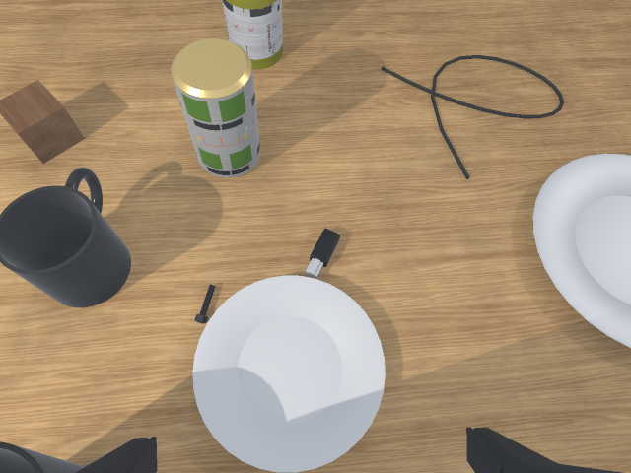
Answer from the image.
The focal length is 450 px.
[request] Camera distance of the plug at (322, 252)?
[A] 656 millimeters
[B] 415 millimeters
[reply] [B]
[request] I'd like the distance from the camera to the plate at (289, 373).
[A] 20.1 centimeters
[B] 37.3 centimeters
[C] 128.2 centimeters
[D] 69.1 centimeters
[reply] [B]
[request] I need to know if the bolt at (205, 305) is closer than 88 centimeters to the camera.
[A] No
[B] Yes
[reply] [B]
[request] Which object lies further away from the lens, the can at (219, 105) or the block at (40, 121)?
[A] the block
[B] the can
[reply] [A]
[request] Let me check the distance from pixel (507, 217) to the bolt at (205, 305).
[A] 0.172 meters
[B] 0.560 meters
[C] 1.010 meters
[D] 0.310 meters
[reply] [D]
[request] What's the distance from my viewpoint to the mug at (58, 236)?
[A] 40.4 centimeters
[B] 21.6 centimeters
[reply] [A]
